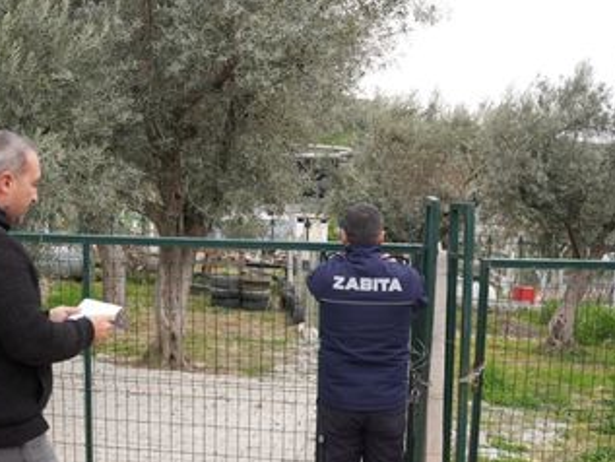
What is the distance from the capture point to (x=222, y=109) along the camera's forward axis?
38.2ft

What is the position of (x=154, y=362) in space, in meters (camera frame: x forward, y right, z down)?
(6.47, -1.18, 1.01)

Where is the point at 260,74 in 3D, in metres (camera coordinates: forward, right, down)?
(10.15, -0.56, -1.87)

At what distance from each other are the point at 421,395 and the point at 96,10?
7141 millimetres

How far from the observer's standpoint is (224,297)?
7.31 m

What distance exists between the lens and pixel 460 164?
30.5 metres

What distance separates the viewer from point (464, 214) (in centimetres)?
476

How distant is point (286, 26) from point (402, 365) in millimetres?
6395

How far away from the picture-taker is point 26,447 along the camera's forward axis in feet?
9.04

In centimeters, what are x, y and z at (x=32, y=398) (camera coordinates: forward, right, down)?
(276, -91, 56)

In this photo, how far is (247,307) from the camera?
715cm

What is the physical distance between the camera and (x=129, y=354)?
641 cm

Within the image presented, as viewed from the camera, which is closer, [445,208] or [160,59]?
[445,208]

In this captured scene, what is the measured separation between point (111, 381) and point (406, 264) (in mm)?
3130

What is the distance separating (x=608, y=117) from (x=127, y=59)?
418 inches

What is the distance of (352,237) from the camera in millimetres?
4496

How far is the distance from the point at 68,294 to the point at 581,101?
44.8 ft

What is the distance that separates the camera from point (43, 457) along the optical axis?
2.80 m

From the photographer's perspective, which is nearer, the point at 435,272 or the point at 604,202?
the point at 435,272

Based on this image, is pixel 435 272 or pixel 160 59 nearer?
pixel 435 272

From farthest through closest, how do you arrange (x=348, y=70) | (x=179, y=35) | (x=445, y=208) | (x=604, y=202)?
1. (x=604, y=202)
2. (x=348, y=70)
3. (x=179, y=35)
4. (x=445, y=208)

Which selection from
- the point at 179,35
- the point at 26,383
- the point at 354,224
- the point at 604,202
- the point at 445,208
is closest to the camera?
the point at 26,383

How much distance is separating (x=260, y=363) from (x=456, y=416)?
1553 millimetres
